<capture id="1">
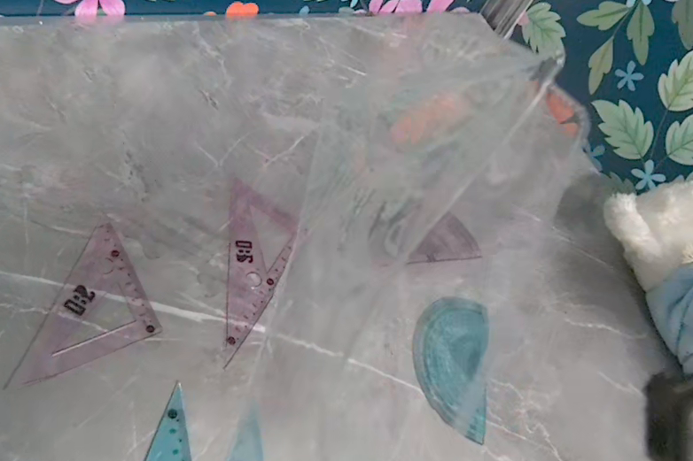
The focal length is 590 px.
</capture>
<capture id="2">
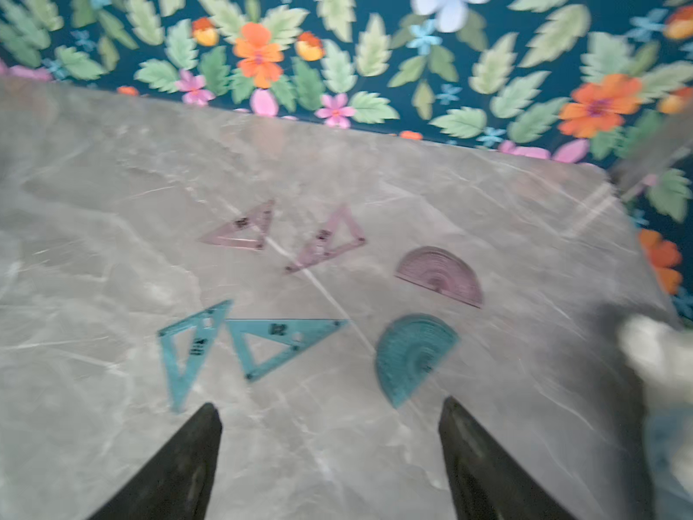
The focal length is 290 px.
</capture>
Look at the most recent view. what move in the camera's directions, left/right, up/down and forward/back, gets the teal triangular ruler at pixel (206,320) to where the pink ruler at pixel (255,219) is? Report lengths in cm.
3.5 cm right, then 10.6 cm up, then 7.1 cm forward.
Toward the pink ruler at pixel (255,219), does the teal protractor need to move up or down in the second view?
Up.
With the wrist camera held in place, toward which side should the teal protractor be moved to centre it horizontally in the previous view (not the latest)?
Left.
